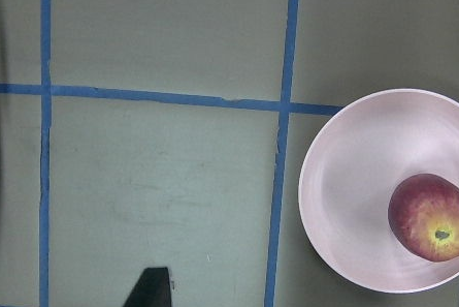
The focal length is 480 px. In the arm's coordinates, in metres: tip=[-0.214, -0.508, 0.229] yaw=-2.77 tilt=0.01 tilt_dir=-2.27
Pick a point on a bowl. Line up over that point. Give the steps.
Bowl: at (396, 134)
Where the gripper would land: (295, 140)
Error right in the image ~ 0.090 m
Error up in the image ~ 0.003 m
Image right, in the arm's axes = (cos(yaw), sin(yaw)) = (cos(-2.77), sin(-2.77)) = (-0.932, -0.363)
Image up, in the arm's axes = (-sin(yaw), cos(yaw)) = (0.363, -0.932)
Move = error right * image right + error up * image up = 0.090 * (-0.932, -0.363) + 0.003 * (0.363, -0.932) = (-0.083, -0.035) m
New position = tip + move = (-0.214, -0.508) + (-0.083, -0.035) = (-0.297, -0.543) m
Distance to move = sqrt((-0.083)**2 + (-0.035)**2) = 0.090 m
Lined up before moving (within 0.02 m)? 0.090 >= 0.02, so no
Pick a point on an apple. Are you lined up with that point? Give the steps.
Apple: at (432, 217)
Where the gripper would land: (295, 140)
Error right in the image ~ 0.105 m
Error up in the image ~ -0.052 m
Image right, in the arm's axes = (cos(yaw), sin(yaw)) = (cos(-2.77), sin(-2.77)) = (-0.932, -0.363)
Image up, in the arm's axes = (-sin(yaw), cos(yaw)) = (0.363, -0.932)
Move = error right * image right + error up * image up = 0.105 * (-0.932, -0.363) + (-0.052) * (0.363, -0.932) = (-0.117, 0.010) m
New position = tip + move = (-0.214, -0.508) + (-0.117, 0.010) = (-0.331, -0.498) m
Distance to move = sqrt((-0.117)**2 + 0.010**2) = 0.117 m
Lined up (within 0.02 m)? 0.117 >= 0.02, so no
